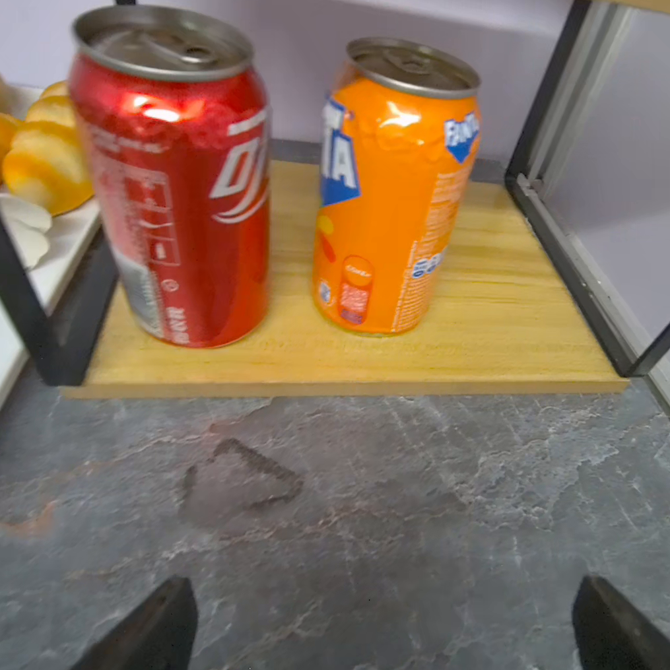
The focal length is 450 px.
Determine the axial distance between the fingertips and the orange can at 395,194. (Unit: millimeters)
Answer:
118 millimeters
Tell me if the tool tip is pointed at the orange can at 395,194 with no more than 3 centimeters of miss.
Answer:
no
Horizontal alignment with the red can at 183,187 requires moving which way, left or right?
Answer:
left
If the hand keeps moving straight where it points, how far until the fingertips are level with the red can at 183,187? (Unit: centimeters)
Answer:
9 centimeters
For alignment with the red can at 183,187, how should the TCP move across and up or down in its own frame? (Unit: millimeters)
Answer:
left: 65 millimeters / up: 66 millimeters
